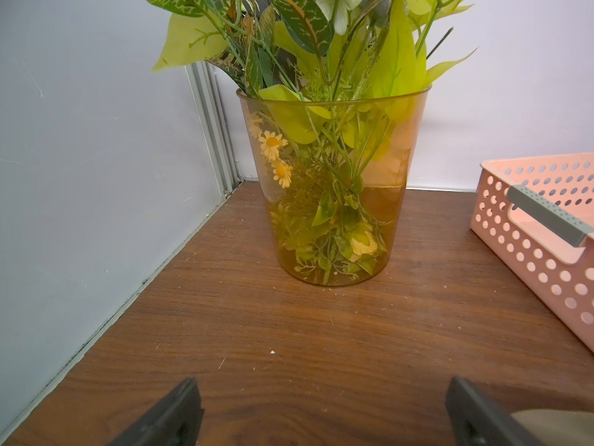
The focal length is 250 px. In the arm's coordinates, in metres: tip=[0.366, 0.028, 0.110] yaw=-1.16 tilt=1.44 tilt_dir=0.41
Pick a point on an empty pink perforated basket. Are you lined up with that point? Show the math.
Empty pink perforated basket: at (580, 270)
Spot straight below the gripper: below the picture
Offset right in the picture: about 0.213 m
Offset up in the picture: about 0.105 m
Picture right, in the arm's axes = (cos(yaw), sin(yaw)) = (cos(-1.16), sin(-1.16)) = (0.399, -0.917)
Picture up, in the arm's axes = (-sin(yaw), cos(yaw)) = (0.917, 0.399)
Move = offset right * picture right + offset up * picture up = 0.213 * (0.399, -0.917) + 0.105 * (0.917, 0.399) = (0.181, -0.153) m
Goal = tip + move = (0.366, 0.028) + (0.181, -0.153) = (0.547, -0.125) m
Length of the move = sqrt(0.181^2 + (-0.153)^2) = 0.237 m
Lined up (within 0.02 m)? 0.237 >= 0.02, so no
